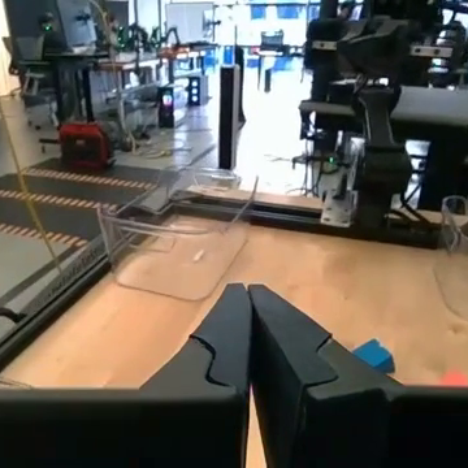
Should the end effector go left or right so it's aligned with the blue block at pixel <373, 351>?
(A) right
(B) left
A
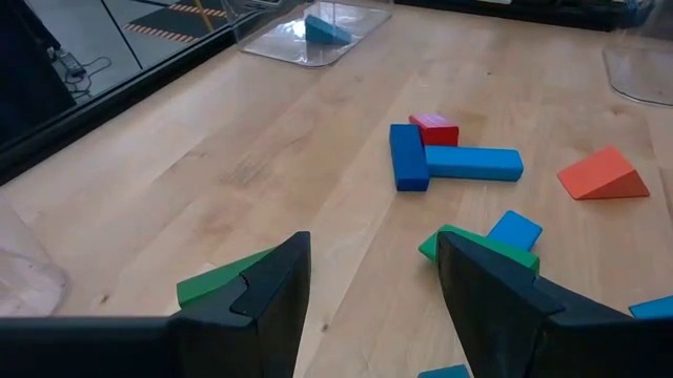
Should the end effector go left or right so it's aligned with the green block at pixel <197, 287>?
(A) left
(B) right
A
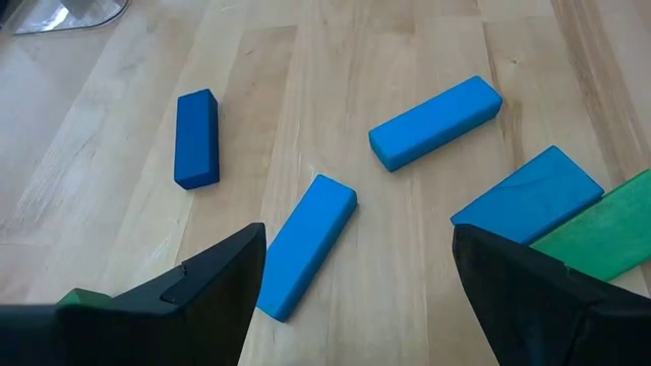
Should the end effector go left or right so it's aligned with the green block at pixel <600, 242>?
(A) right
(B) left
A
